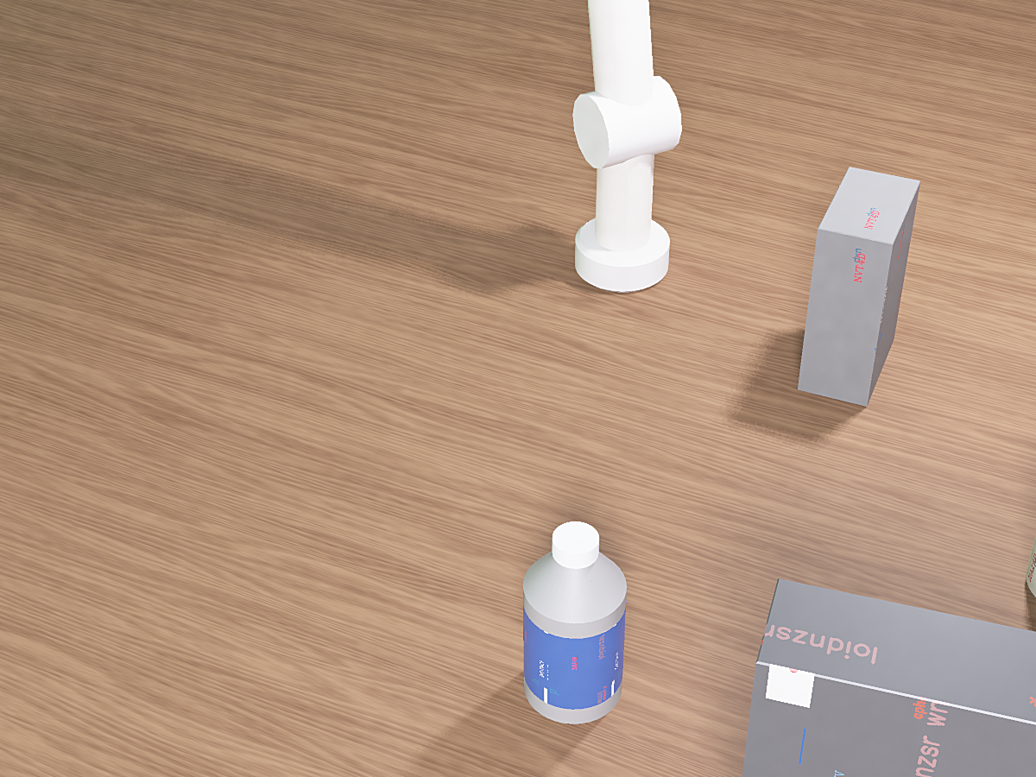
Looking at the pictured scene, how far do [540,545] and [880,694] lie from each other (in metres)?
0.509

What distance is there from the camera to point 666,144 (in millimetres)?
1444

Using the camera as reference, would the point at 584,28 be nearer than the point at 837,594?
No

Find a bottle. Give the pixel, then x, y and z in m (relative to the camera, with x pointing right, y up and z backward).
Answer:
(573, 628), at (0.036, -0.155, -1.064)

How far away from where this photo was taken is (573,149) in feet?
5.620

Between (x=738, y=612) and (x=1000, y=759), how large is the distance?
0.432 meters

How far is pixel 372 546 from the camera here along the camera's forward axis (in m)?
1.258

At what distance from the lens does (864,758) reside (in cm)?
80.3

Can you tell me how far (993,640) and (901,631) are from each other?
43mm

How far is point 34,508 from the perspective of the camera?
4.249 ft

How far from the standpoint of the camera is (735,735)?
1.113 metres

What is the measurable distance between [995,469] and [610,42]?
472mm

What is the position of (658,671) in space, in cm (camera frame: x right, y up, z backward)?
(9.8, -19.8, -115.9)

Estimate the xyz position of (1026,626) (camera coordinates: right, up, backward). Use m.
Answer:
(0.365, -0.171, -1.189)

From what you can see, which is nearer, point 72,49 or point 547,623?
point 547,623

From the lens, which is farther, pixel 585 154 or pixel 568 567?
pixel 585 154

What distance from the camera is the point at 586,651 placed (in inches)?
42.45

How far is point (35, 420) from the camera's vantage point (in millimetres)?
1378
